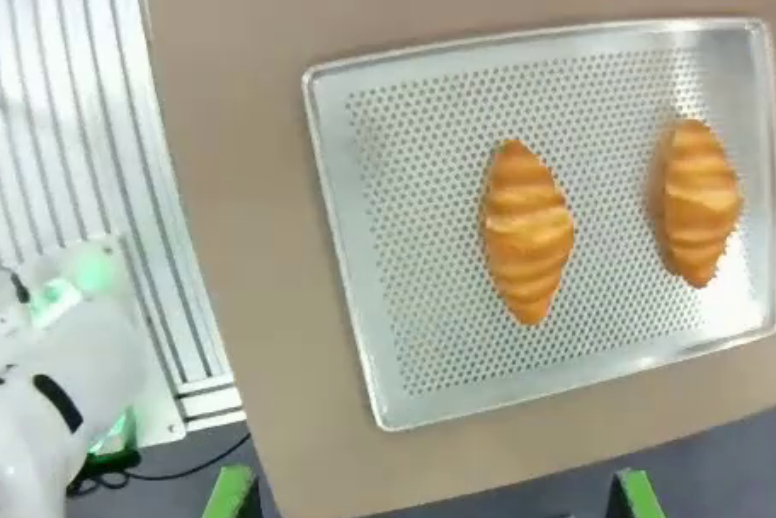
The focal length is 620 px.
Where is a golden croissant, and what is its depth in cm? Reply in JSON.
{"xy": [526, 217], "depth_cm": 45.1}
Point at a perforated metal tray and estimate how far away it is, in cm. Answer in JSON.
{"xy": [409, 123], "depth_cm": 45.9}
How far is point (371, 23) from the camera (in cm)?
43.1
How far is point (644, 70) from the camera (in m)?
0.47
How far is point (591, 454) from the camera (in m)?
0.58
